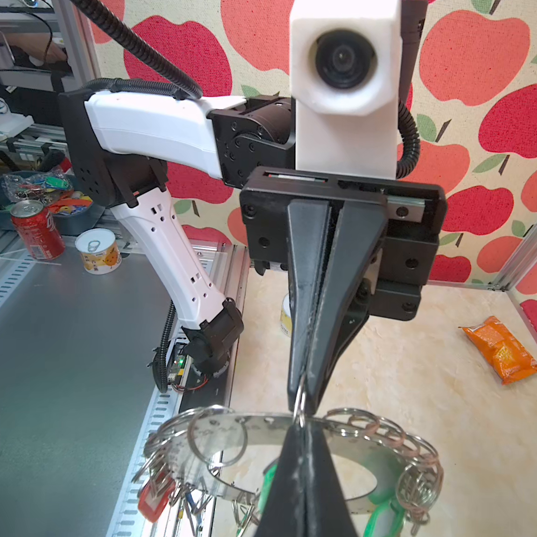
<question>I need the width of the orange foil packet at (514, 365). Give it in inches. Tell me briefly.</question>
<answer>Around 3.1 inches, I'd say.</answer>
<question>From where this photo was taken, how far away is the orange foil packet at (514, 365) in inches? Tell me briefly.</question>
<answer>25.6 inches from the camera.</answer>
<question>Find the depth of the green-tagged key at (387, 519). Give it in inches. Tell me briefly.</question>
<answer>Roughly 5.2 inches.</answer>
